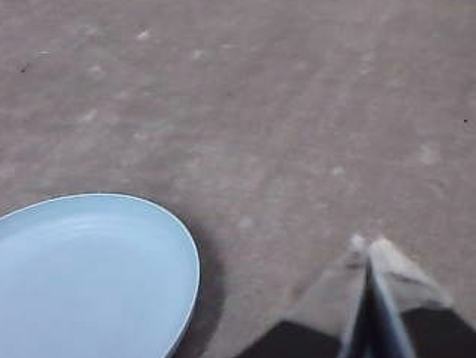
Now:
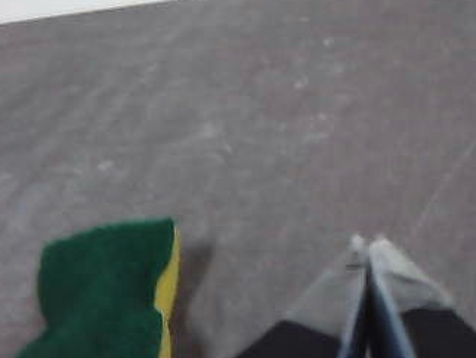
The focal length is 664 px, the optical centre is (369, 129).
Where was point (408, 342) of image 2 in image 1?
on the gripper
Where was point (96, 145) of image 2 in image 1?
[327, 144]
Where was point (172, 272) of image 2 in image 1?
hidden
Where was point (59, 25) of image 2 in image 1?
out of view
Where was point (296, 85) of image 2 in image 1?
out of view
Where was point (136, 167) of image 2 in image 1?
[366, 182]
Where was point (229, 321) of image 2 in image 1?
out of view
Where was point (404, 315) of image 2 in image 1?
on the gripper
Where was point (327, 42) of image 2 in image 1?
out of view
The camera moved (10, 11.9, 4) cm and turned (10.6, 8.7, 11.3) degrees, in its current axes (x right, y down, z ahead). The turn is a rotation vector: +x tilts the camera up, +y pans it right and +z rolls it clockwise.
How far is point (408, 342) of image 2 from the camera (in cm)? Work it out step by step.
Same point in image 1: it moves with the camera, so can't triangulate
Depth ≈ 9.0 cm
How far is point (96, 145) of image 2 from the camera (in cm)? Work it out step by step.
Same point in image 1: (327, 144)
Lens distortion: small
Corrected for the turn = (327, 144) rotated by (-10.6, -8.7, -11.3) degrees = (239, 289)
Disparity in y = 289 - 145 = 144 px
Pixels from centre = 289 - 129 = 160 px
Depth = (focal length × move down - pixels from centre × move ahead) / disparity = (664 × 11.9 - 160 × 4) / 144 = (7901.6 - 640) / 144 = 7261.6 / 144 = 50.4 cm
